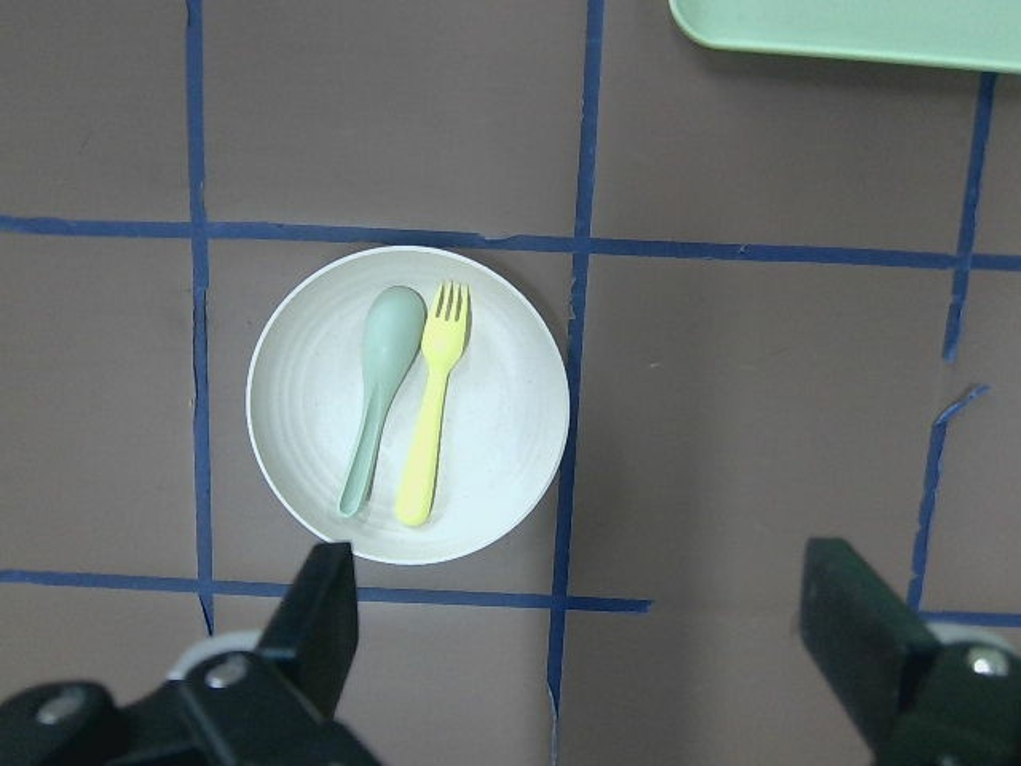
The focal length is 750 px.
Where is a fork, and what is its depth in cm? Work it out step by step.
Position in the image: (444, 334)
Edge pixels: (406, 524), (455, 282)
Apparent span = sqrt((455 - 406)^2 + (524 - 282)^2) = 247 px
Physical span ≈ 15.8 cm
Depth = focal length * physical span / apparent span = 750 * 15.8 / 247 = 48.0 cm
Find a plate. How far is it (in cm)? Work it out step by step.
Position in the image: (508, 406)
Edge pixels: (246, 405), (568, 405)
Apparent span = 568 - 246 = 322 px
Physical span ≈ 20.0 cm
Depth = focal length * physical span / apparent span = 750 * 20.0 / 322 = 46.6 cm
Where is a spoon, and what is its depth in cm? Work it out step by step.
Position in the image: (394, 319)
Edge pixels: (350, 516), (403, 287)
Apparent span = sqrt((403 - 350)^2 + (516 - 287)^2) = 235 px
Physical span ≈ 15.0 cm
Depth = focal length * physical span / apparent span = 750 * 15.0 / 235 = 47.9 cm
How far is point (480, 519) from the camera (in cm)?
48.2
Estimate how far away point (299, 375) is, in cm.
47.2
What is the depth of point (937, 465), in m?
0.487
